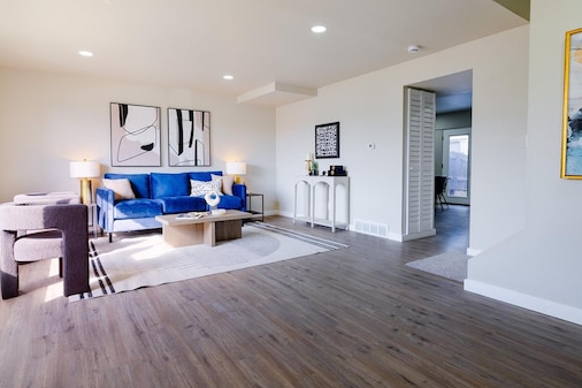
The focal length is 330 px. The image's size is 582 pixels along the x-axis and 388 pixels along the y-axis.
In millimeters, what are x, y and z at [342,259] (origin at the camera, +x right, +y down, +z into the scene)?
(568, 734, 3797)

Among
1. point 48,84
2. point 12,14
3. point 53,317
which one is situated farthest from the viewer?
point 48,84

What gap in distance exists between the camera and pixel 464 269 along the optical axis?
137 inches

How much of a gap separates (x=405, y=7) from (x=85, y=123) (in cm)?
480

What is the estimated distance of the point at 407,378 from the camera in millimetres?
1752

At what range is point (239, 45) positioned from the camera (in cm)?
380

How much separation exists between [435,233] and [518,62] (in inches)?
102

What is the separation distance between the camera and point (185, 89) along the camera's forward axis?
5.88m

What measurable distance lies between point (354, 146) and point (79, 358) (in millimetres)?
4528

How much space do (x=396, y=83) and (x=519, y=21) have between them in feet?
5.20

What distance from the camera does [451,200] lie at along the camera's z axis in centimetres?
930

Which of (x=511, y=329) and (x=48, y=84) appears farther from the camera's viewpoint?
(x=48, y=84)

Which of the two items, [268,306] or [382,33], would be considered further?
[382,33]

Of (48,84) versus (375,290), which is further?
(48,84)

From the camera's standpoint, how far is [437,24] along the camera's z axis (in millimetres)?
3373

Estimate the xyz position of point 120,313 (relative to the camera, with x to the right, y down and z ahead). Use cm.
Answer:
(-124, 87, 235)

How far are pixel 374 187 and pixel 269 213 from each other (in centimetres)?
270

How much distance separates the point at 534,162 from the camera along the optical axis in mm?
2548

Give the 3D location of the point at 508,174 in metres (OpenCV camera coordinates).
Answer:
(2.33, -0.22, 3.69)

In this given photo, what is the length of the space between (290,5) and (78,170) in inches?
152

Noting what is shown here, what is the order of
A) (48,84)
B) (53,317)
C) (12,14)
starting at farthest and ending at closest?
1. (48,84)
2. (12,14)
3. (53,317)

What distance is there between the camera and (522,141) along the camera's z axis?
357 cm

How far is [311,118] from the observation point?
6.24 m
